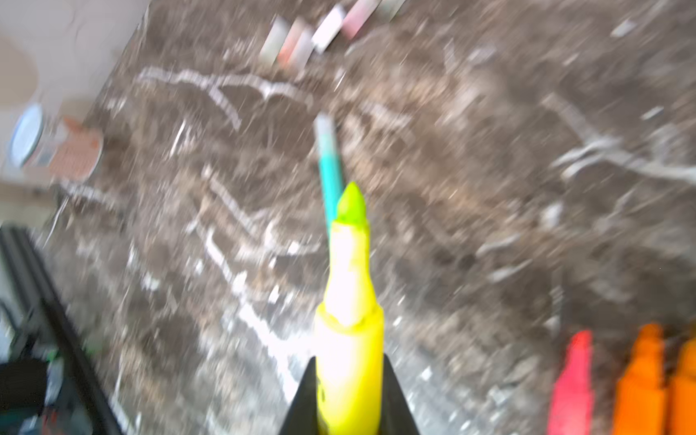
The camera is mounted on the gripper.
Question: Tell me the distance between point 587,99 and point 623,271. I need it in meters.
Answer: Close to 0.100 meters.

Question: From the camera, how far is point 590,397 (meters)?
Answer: About 0.145 meters.

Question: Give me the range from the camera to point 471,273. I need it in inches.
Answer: Depth: 7.0 inches.

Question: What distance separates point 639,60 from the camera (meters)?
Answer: 0.167 meters.

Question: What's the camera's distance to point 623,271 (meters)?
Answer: 0.150 meters or so.

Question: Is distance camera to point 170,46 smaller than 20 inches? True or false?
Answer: True

